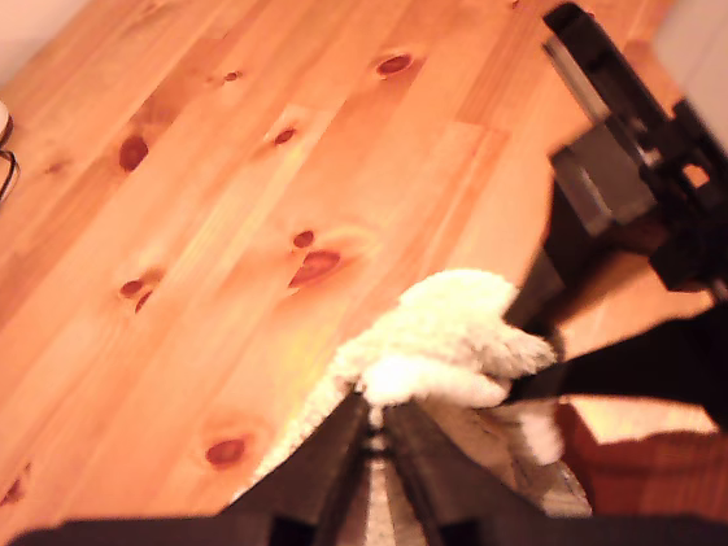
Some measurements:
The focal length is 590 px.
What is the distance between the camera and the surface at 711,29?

around 7.9 cm

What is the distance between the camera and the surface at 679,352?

around 14.2 cm

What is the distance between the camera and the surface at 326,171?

around 44.4 cm

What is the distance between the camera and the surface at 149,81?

around 55.3 cm

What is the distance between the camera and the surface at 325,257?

around 40.2 cm

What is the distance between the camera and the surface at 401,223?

around 40.3 cm

